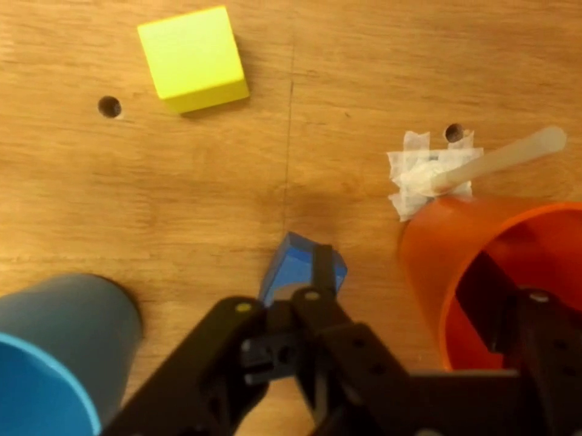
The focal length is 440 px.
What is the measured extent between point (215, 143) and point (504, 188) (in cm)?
14.3

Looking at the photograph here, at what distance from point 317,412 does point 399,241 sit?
12.9cm

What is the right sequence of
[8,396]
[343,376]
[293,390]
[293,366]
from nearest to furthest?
[343,376] < [293,366] < [8,396] < [293,390]

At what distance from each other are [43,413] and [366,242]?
0.533 ft

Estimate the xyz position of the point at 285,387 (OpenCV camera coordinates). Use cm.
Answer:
(-0.3, 9.0, 23.5)

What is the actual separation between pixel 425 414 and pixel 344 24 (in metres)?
0.17

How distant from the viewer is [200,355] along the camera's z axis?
0.10m

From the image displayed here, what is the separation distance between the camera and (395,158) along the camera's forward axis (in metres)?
0.21

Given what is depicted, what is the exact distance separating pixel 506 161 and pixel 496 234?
0.078 feet

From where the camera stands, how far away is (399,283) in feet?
0.74

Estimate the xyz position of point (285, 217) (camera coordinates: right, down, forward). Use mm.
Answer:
(-2, 0, 216)

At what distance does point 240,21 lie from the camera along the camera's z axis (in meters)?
0.20

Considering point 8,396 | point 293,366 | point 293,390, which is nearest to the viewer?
point 293,366

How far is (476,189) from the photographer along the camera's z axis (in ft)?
0.71

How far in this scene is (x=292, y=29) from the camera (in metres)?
0.20

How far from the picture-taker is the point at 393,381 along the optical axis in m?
0.08

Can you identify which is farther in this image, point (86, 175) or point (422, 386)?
point (86, 175)

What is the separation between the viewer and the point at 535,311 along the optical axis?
0.11 meters

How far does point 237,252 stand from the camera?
0.718ft

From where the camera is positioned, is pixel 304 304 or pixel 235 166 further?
pixel 235 166

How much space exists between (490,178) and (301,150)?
0.10m

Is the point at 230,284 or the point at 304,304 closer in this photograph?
the point at 304,304

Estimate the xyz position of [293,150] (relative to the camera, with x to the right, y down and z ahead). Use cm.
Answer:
(0.1, -3.2, 21.0)
